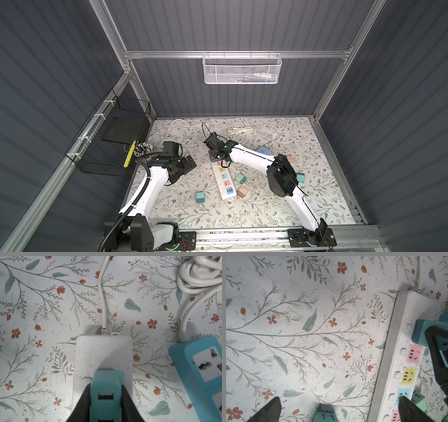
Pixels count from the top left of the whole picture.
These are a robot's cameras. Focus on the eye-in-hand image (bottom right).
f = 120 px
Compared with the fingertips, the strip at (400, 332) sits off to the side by 10.8 centimeters right.
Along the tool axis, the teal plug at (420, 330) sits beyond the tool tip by 12.4 centimeters.
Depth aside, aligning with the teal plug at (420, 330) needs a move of 14.2 centimeters right and 0.4 centimeters up.
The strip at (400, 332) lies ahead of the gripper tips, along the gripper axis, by 12.4 centimeters.
